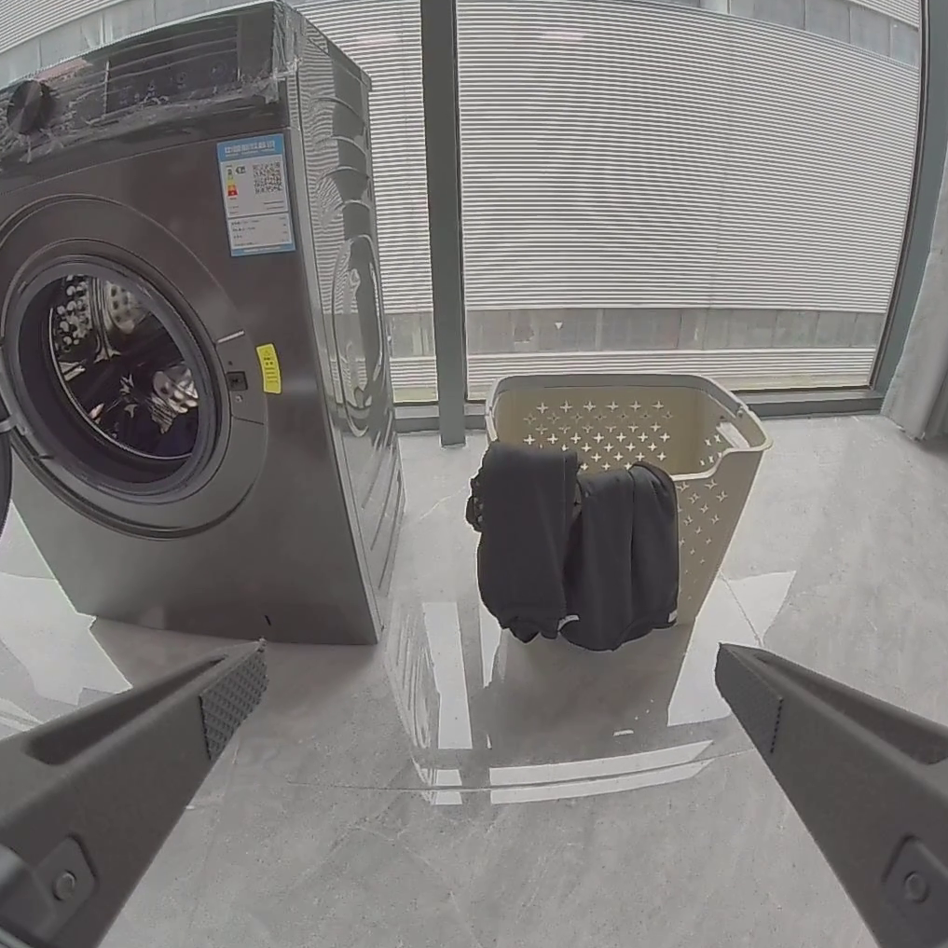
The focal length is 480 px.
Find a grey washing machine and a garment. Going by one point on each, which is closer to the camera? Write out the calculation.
Grey washing machine: pixel (151, 225), depth ≈ 41.7 cm
Garment: pixel (523, 488), depth ≈ 54.9 cm
Comparison: 41.7 < 54.9
Answer: grey washing machine
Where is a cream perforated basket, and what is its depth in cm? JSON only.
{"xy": [685, 423], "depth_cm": 79.3}
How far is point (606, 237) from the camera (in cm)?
121.8
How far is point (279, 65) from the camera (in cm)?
35.4
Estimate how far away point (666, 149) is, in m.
1.12
